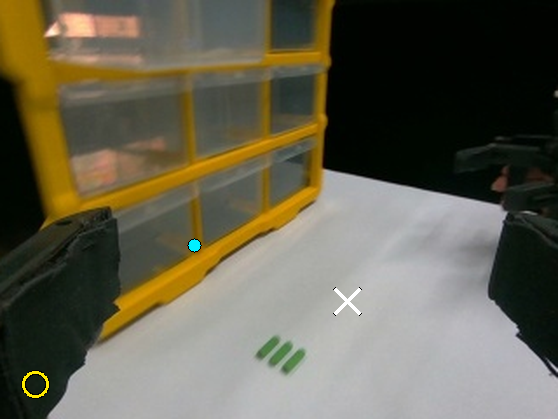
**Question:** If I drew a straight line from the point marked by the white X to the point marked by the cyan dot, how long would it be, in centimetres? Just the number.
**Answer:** 16.3

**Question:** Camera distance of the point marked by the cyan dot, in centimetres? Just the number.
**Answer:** 38.8

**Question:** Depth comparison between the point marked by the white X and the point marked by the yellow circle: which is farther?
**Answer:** point marked by the white X

